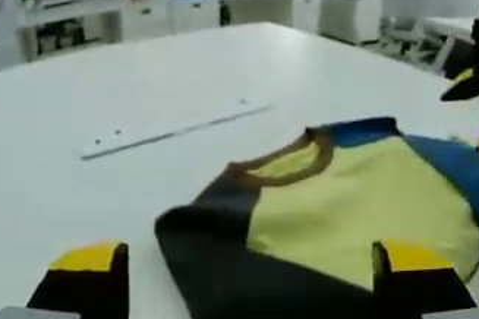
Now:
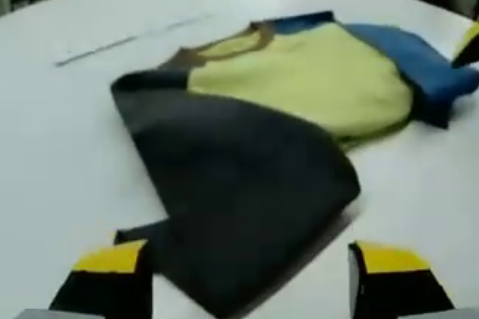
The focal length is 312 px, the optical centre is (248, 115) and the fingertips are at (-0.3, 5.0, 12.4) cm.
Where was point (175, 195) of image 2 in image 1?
out of view
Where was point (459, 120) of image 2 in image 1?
out of view
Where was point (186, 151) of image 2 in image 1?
out of view
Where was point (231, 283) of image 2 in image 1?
out of view
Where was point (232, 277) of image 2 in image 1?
out of view
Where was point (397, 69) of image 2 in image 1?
[469, 205]
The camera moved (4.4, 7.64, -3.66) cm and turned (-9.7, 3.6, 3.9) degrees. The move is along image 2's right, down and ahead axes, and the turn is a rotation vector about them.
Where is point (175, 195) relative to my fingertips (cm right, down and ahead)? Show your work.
Same point in image 1: out of view, so can't triangulate
Depth by eye ≈ 18.2 cm
Right of the camera ≈ -4.5 cm
Down from the camera ≈ 4.9 cm
From the fingertips = (right, down, depth) - fingertips = (-4.5, 4.9, 18.2) - (-0.3, 5.0, 12.4) = (-4.2, -0.1, 5.8) cm
If I closed now, would that point be between the fingertips? no
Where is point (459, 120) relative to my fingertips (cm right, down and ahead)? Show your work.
Same point in image 1: out of view, so can't triangulate
Depth by eye ≈ 25.3 cm
Right of the camera ≈ 20.6 cm
Down from the camera ≈ 0.5 cm
From the fingertips = (right, down, depth) - fingertips = (20.6, 0.5, 25.3) - (-0.3, 5.0, 12.4) = (20.9, -4.5, 12.9) cm
If I closed now, would that point be between the fingertips? no
